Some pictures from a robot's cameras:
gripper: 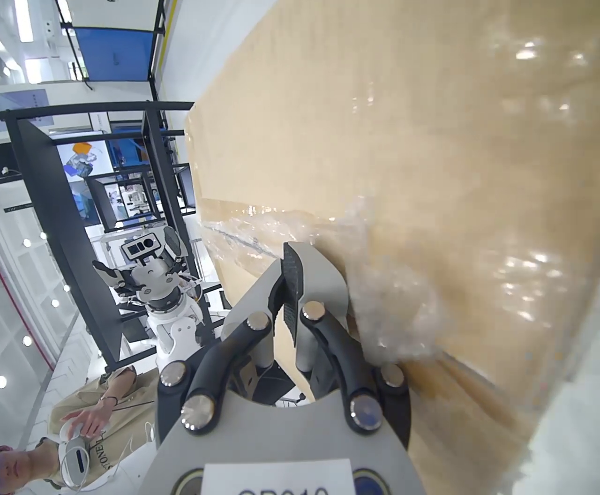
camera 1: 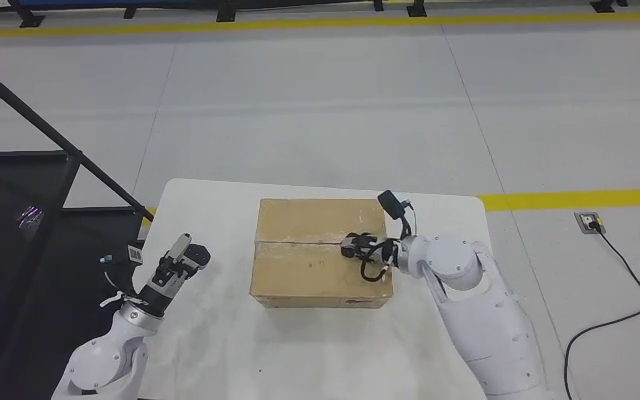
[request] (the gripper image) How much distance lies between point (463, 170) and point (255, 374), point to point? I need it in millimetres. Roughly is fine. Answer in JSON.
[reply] {"value_mm": 92}
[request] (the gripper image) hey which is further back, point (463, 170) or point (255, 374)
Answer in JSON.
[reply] {"value": "point (255, 374)"}
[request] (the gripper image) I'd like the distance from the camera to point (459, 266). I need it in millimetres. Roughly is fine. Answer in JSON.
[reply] {"value_mm": 68}
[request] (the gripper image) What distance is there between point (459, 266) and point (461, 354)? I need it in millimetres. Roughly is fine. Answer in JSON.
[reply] {"value_mm": 31}
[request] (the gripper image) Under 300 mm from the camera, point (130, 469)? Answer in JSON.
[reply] {"value": false}
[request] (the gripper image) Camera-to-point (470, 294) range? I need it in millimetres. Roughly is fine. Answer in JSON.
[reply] {"value_mm": 67}
